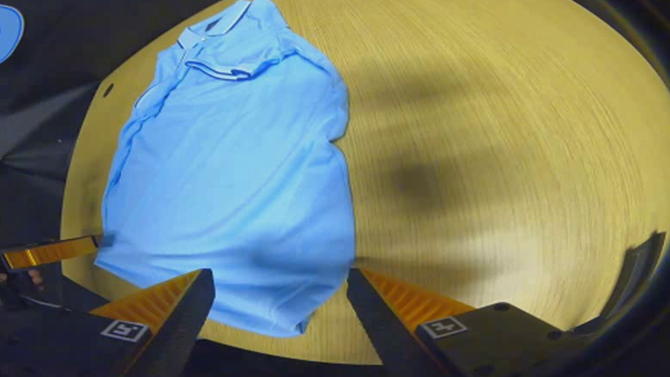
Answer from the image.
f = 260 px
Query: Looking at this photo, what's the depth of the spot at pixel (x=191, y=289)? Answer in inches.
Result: About 4.3in from the camera.
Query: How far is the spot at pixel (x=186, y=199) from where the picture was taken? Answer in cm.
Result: Approximately 26.1cm.
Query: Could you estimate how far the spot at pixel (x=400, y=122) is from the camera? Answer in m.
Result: 0.223m.
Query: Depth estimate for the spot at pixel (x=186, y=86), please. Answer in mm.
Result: 327mm, roughly.
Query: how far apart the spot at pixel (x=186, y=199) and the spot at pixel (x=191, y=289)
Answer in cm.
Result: They're about 18.6cm apart.
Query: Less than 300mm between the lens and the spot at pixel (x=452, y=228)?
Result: yes
